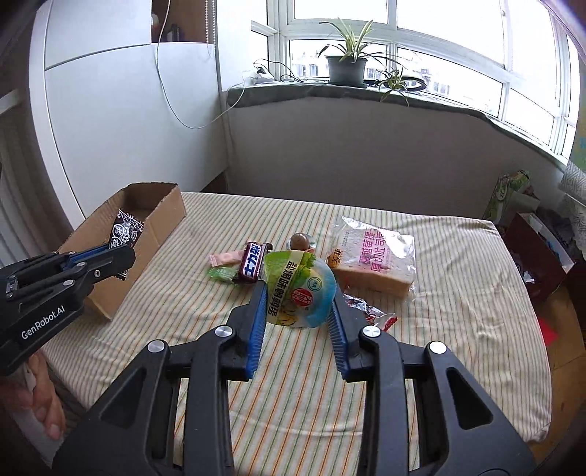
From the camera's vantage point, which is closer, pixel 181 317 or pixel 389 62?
pixel 181 317

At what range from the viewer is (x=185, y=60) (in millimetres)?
471

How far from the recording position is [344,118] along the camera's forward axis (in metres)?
0.65

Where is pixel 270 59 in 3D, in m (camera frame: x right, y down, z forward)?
(-0.149, -1.074, 1.106)

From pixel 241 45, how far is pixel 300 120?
1.597 ft

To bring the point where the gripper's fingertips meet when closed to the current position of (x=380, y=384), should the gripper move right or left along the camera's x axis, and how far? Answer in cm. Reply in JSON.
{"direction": "right", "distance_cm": 2.4}

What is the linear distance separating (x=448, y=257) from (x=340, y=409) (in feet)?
0.87

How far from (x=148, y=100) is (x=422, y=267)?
676mm

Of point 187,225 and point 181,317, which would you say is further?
point 187,225

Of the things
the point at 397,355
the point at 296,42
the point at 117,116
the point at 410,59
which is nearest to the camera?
the point at 397,355

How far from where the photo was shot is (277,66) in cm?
108.1

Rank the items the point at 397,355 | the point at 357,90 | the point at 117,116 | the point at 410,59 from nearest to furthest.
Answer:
the point at 397,355, the point at 117,116, the point at 357,90, the point at 410,59

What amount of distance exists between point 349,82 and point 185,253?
0.72m

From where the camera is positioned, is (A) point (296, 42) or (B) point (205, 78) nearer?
(B) point (205, 78)

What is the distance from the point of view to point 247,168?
85.9cm

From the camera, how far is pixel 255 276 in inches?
10.14

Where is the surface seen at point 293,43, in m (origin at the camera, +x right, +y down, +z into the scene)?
(-0.005, -1.203, 1.077)

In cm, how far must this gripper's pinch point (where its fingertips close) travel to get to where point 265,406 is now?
12.4

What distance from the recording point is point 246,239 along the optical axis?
0.33 m

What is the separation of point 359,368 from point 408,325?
0.19 metres

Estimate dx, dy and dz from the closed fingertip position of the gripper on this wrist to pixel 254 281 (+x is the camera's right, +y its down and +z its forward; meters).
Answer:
(-0.048, 0.021, 0.127)

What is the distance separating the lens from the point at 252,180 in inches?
35.01

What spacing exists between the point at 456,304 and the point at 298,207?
0.29 m

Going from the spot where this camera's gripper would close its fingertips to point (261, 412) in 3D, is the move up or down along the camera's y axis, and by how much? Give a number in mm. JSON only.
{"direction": "down", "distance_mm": 123}

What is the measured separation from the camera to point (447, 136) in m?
0.58

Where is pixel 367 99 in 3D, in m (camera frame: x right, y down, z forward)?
(0.226, -0.411, 0.588)

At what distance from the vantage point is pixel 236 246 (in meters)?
0.32
